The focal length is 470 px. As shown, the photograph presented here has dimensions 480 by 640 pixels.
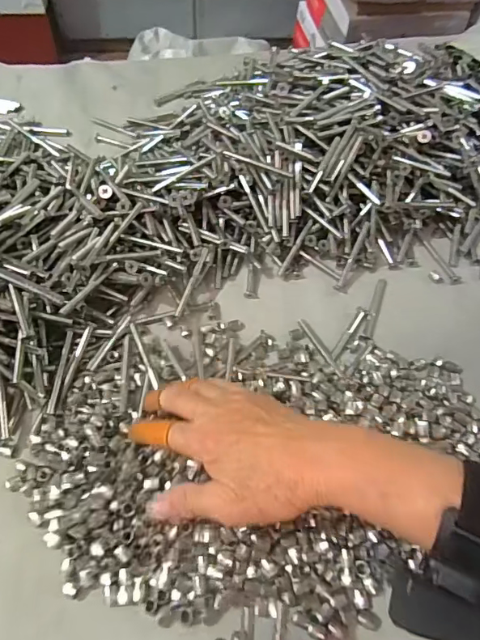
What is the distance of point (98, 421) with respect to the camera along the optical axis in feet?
1.298

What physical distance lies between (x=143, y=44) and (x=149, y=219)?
1159 millimetres

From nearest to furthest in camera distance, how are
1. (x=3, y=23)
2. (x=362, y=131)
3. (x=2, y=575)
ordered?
(x=2, y=575), (x=362, y=131), (x=3, y=23)

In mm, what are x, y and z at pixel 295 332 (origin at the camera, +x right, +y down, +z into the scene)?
(53, 10, 462)

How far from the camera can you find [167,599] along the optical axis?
33.8 centimetres

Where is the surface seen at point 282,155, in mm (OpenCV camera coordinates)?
(43, -172, 478)

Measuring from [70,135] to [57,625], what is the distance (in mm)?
538

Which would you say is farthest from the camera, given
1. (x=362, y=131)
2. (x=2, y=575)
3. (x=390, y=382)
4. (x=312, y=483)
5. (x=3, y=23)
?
(x=3, y=23)

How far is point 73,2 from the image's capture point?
131.3 cm

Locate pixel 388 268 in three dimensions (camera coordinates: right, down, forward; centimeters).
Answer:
(15.8, -5.8, 50.8)

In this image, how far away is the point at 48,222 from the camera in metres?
0.465

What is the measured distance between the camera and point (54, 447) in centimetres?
39.0

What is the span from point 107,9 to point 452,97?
4.035 feet

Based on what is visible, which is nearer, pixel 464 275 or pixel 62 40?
pixel 464 275

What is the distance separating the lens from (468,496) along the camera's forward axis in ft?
0.894

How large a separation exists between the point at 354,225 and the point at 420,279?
89 mm

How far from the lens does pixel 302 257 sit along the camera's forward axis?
51.2 centimetres

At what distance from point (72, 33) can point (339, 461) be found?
5.123 ft

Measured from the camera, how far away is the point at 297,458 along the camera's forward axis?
30.7 cm

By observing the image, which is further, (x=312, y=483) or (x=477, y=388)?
(x=477, y=388)

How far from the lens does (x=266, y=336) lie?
46.0 cm

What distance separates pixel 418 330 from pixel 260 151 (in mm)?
242

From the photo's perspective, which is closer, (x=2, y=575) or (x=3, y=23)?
(x=2, y=575)
